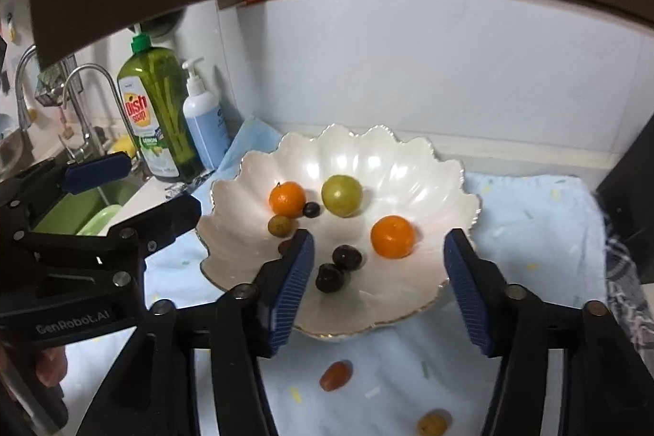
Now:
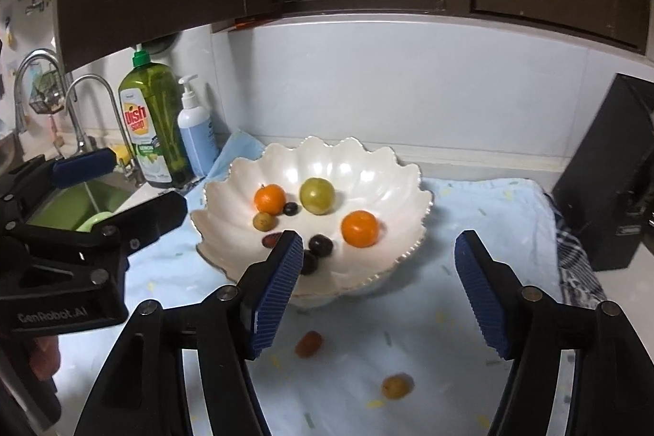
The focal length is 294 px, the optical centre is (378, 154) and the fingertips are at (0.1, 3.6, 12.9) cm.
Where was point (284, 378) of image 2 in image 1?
[306, 412]
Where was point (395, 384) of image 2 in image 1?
[433, 424]
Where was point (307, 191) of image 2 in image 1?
[330, 190]
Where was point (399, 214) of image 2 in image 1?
[438, 218]
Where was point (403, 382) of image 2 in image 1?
[442, 421]
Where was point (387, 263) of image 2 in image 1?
[425, 280]
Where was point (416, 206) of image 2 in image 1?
[458, 211]
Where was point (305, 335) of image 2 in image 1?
[332, 366]
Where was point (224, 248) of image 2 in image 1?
[233, 261]
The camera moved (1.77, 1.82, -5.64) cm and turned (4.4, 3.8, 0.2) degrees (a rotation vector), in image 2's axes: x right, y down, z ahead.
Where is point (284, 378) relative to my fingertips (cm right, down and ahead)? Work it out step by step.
Same point in image 1: (306, 412)
Lens distortion: too large to triangulate
Estimated depth ≈ 19.6 cm
Right of the camera ≈ -8.4 cm
Down from the camera ≈ 19.9 cm
From the fingertips = (right, down, depth) − fingertips = (-8.4, 19.9, 19.6) − (0.1, 3.6, 12.9) = (-8.5, 16.3, 6.7) cm
Is that point where the fingertips would close? no
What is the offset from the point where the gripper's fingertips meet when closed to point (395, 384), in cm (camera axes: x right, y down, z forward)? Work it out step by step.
Same point in image 1: (433, 424)
Lens distortion: too large to triangulate
Estimated depth ≈ 18.6 cm
Right of the camera ≈ 1.3 cm
Down from the camera ≈ 18.7 cm
From the fingertips = (right, down, depth) − fingertips = (1.3, 18.7, 18.6) − (0.1, 3.6, 12.9) = (1.2, 15.1, 5.7) cm
Is that point where the fingertips would close? no
